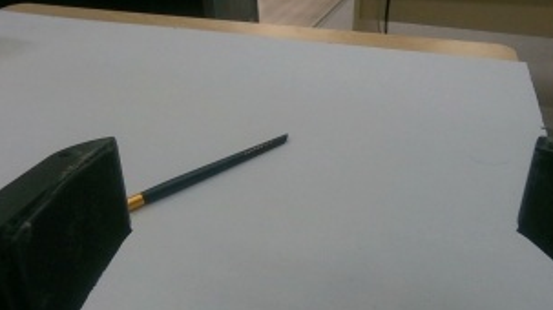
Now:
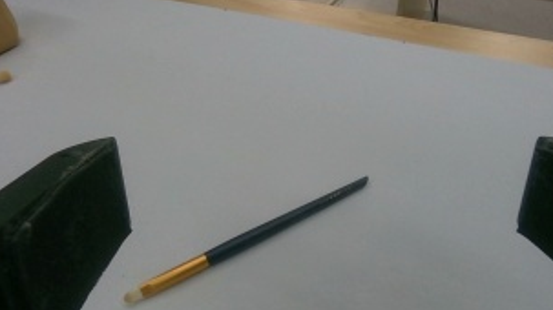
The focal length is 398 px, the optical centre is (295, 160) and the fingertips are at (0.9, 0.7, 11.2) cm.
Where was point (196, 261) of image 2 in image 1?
[133, 199]
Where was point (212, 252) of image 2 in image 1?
[149, 191]
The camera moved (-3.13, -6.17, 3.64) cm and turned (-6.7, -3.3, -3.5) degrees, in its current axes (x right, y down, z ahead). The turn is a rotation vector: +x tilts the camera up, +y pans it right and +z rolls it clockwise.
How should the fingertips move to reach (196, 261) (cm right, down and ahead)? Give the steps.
In image 1: (133, 199)
Lens distortion: small
Corrected for the turn = (133, 199) rotated by (6.7, 3.3, 3.5) degrees = (159, 143)
Shift in y = 143 - 261 = -118 px
Pixels from centre = 143 - 160 = -17 px
Depth = (focal length × move down - pixels from centre × move ahead) / shift = (398 × (-6.17) - (-17) × 3.64) / (-118) = (-2455.66 - (-61.88)) / (-118) = -2393.78 / (-118) = 20.3 cm
Right of the camera = (x - centre x) × depth / focal length = (196 - 295) × 20.3 / 398 = -5.0 cm
Down from the camera = (y - centre y) × depth / focal length = (261 - 160) × 20.3 / 398 = 5.2 cm
From the fingertips = (right, down, depth) - fingertips = (-5.0, 5.2, 20.3) - (0.9, 0.7, 11.2) = (-5.9, 4.5, 9.1) cm
Between the fingers? no
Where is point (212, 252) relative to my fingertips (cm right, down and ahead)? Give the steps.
In image 1: (149, 191)
Lens distortion: small
Corrected for the turn = (149, 191) rotated by (6.7, 3.3, 3.5) degrees = (174, 136)
Shift in y = 136 - 252 = -116 px
Pixels from centre = 136 - 160 = -24 px
Depth = (focal length × move down - pixels from centre × move ahead) / shift = (398 × (-6.17) - (-24) × 3.64) / (-116) = (-2455.66 - (-87.36)) / (-116) = -2368.3 / (-116) = 20.4 cm
Right of the camera = (x - centre x) × depth / focal length = (212 - 295) × 20.4 / 398 = -4.3 cm
Down from the camera = (y - centre y) × depth / focal length = (252 - 160) × 20.4 / 398 = 4.7 cm
From the fingertips = (right, down, depth) - fingertips = (-4.3, 4.7, 20.4) - (0.9, 0.7, 11.2) = (-5.2, 4.0, 9.2) cm
Between the fingers? no
